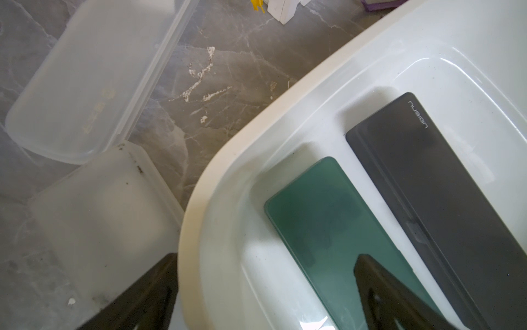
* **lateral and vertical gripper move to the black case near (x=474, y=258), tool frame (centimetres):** right: 17; down: 5
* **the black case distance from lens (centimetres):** 15
